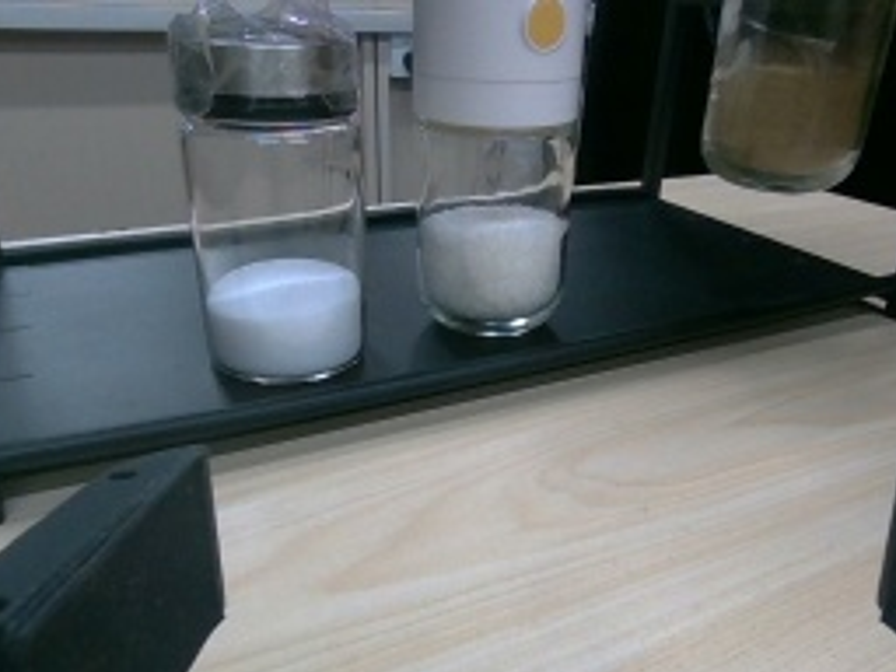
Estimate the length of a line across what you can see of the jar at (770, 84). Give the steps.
Real size ≈ 5.6 cm
Edges: (715, 76), (870, 101)
Apparent size = √((870 - 715)² + (101 - 76)²) = 157 px
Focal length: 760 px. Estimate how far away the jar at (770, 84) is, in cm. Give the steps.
Distance from the camera = focal length × real size / apparent size = 760 × 5.6 / 157 = 27.1 cm
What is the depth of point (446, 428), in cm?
26.2
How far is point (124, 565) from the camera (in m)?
0.075
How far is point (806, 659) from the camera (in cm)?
17.4
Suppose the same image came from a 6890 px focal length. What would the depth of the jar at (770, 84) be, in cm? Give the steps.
Distance from the camera = focal length × real size / apparent size = 6890 × 5.6 / 157 = 245.8 cm
